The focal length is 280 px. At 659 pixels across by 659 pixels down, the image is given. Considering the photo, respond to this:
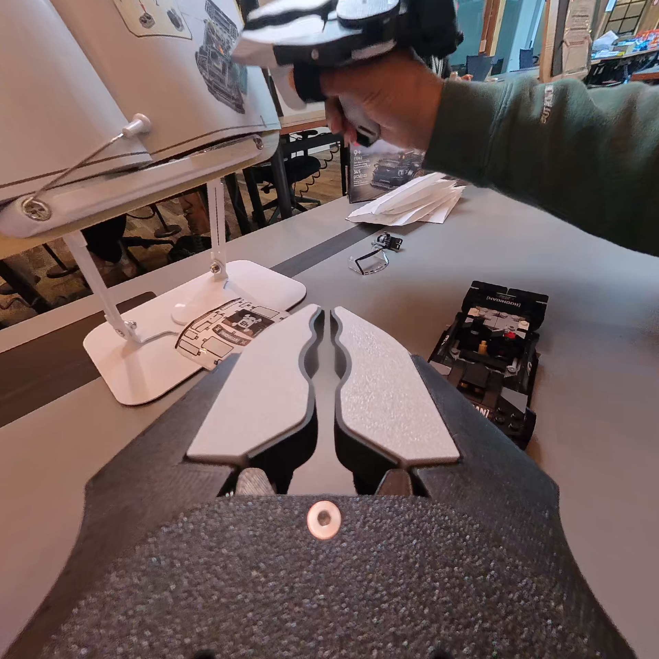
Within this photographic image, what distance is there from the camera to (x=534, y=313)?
0.240 metres

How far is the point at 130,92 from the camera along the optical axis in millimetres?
184

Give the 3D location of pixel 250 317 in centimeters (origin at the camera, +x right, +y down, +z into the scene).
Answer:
(-8.6, -1.3, 30.2)

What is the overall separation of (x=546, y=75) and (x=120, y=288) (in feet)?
3.894

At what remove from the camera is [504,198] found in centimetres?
52.5

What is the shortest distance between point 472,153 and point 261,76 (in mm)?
223

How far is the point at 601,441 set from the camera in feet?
0.596

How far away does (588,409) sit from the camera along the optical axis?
19.9 cm

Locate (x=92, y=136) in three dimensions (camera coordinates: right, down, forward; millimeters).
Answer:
(-139, -113, 162)

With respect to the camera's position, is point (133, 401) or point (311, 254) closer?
point (133, 401)

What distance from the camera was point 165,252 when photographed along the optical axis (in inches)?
88.98

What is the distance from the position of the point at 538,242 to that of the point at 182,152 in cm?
43.9

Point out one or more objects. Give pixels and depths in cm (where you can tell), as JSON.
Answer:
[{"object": "instruction booklet", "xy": [107, 71], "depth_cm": 17.6}, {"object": "white stand", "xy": [142, 363], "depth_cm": 27.6}, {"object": "black lego car", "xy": [488, 356]}, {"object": "grey table", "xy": [588, 409], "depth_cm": 19.9}, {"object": "sticker sheet", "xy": [231, 332], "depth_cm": 28.3}]

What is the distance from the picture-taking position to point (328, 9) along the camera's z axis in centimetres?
22.8

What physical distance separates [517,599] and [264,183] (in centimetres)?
277.3

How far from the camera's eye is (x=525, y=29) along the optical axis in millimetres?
4629

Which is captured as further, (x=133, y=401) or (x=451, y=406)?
(x=133, y=401)

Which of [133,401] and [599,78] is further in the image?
[599,78]
